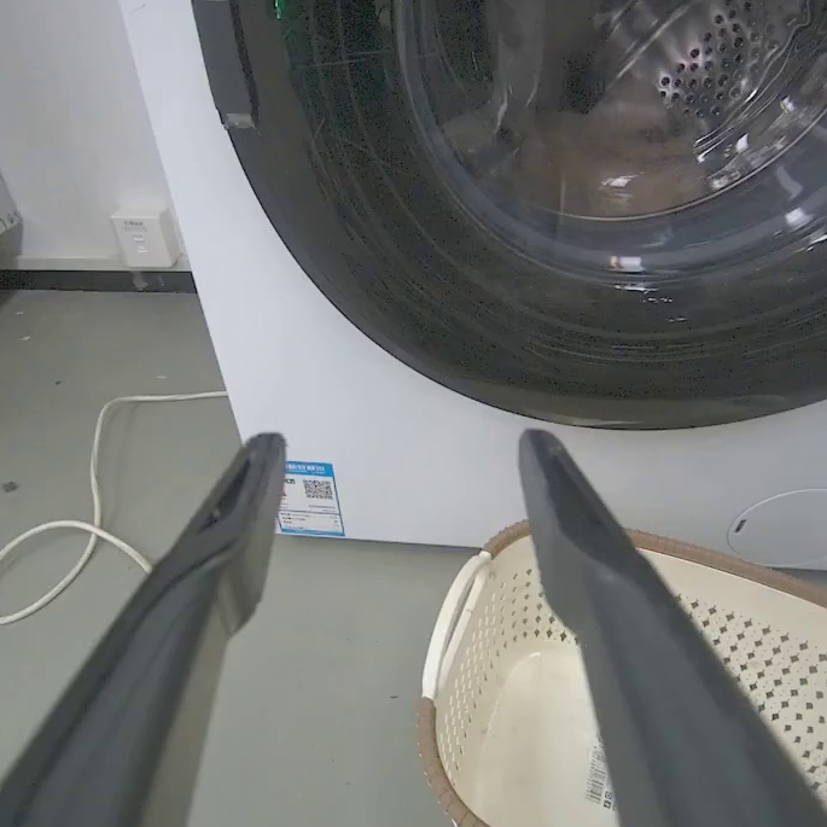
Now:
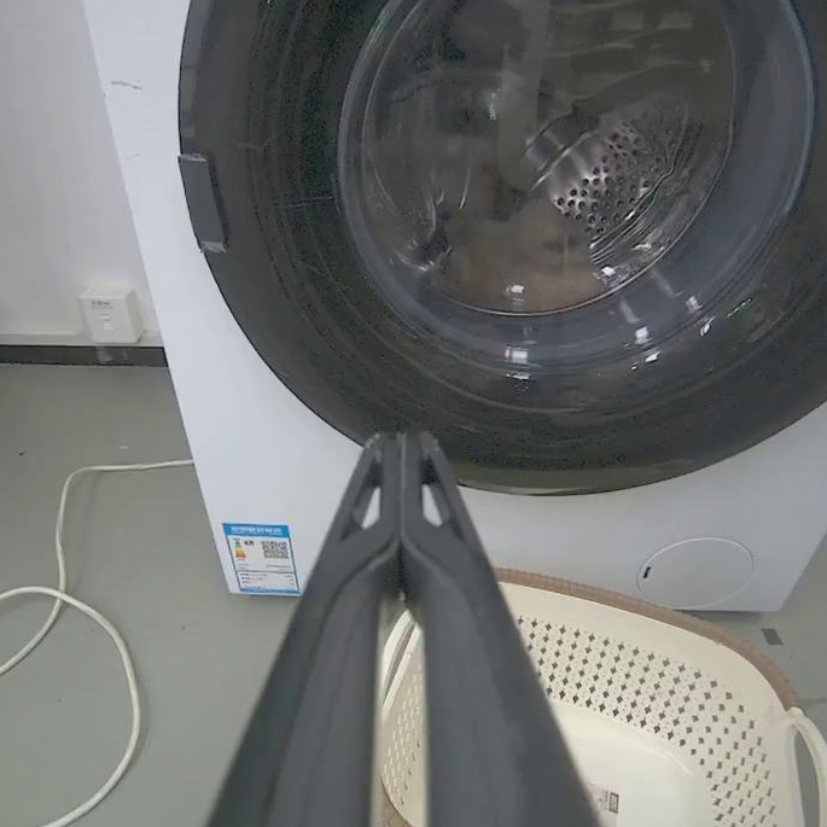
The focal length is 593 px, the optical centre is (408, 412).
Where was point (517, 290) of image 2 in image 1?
[607, 186]
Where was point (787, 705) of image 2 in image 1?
out of view
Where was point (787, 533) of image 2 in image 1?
out of view
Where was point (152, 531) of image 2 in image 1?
[189, 465]
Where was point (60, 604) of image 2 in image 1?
[96, 539]
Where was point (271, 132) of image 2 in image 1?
out of view
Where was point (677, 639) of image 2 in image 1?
[785, 606]
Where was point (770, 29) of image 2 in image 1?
out of view
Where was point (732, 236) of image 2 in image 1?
out of view
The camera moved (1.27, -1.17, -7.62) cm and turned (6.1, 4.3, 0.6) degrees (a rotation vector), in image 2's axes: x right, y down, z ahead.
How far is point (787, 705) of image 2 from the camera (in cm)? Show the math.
Same point in image 1: out of view, so can't triangulate
Depth ≈ 42.7 cm
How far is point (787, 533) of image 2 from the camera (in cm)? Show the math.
Same point in image 1: out of view, so can't triangulate
Depth ≈ 56.9 cm
